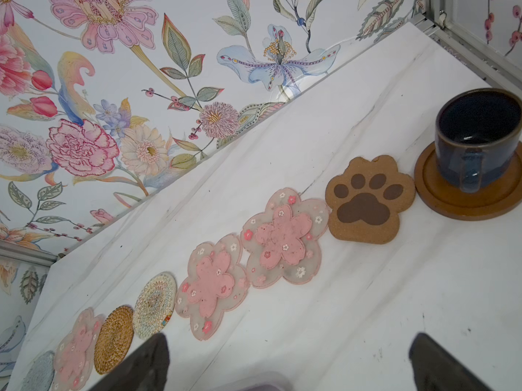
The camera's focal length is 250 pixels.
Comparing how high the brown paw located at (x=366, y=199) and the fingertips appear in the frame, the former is higher.
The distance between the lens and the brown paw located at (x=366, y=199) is 32.5cm.
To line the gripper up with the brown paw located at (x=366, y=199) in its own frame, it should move 11.0cm right and 5.0cm down.
